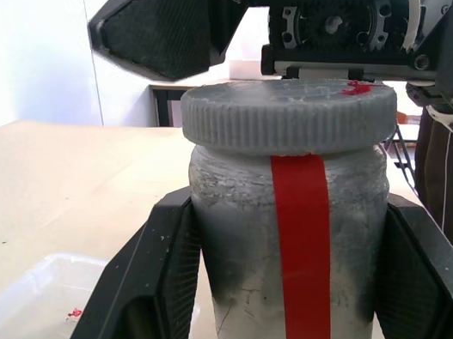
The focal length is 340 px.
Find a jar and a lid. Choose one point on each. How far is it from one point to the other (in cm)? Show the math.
Jar: at (290, 251), depth ~ 6.8 cm
Lid: at (290, 116), depth ~ 6.1 cm
Difference in the image plane ~ 2.6 cm
Depth difference = 6.8 - 6.1 = 0.7 cm
Distance = sqrt(difference in the image plane**2 + depth difference**2) = sqrt(2.6**2 + 0.7**2) = 2.7 cm
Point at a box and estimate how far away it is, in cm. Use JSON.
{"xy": [20, 310], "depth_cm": 24.0}
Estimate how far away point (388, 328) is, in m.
0.077
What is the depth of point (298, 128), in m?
0.061
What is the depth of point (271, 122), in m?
0.061
